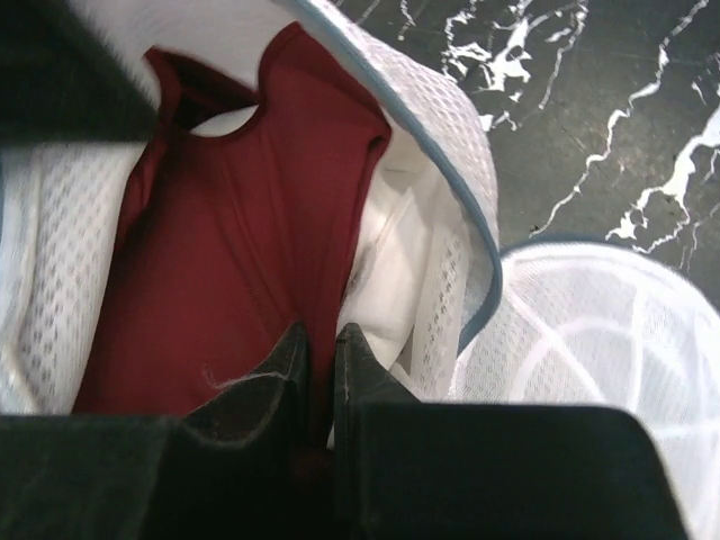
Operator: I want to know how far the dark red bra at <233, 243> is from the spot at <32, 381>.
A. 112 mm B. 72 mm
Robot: B. 72 mm
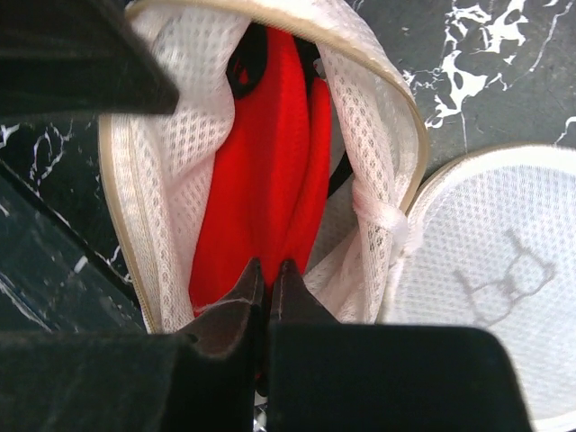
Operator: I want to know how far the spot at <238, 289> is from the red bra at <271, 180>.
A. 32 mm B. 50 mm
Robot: B. 50 mm
